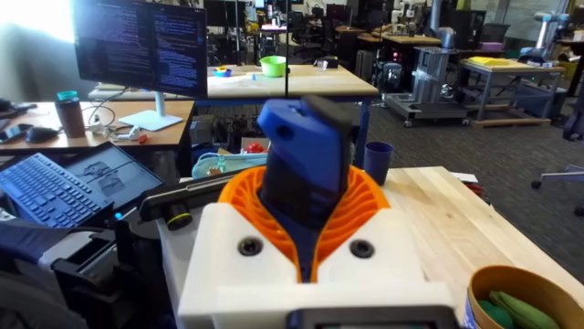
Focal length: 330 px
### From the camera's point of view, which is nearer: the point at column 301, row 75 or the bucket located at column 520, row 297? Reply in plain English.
The bucket located at column 520, row 297.

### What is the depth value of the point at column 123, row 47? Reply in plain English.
It's 1.34 meters away.

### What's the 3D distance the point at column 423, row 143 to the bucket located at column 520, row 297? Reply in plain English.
The distance is about 2.91 meters.

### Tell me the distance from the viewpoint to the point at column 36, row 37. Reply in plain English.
Maybe 2.35 meters.

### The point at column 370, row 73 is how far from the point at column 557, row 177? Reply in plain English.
It's about 2.55 meters.

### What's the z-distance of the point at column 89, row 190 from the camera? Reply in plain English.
It's roughly 0.73 meters from the lens.

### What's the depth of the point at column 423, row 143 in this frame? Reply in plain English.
I'd estimate 3.23 meters.

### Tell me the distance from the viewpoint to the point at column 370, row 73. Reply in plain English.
4.49 meters from the camera.

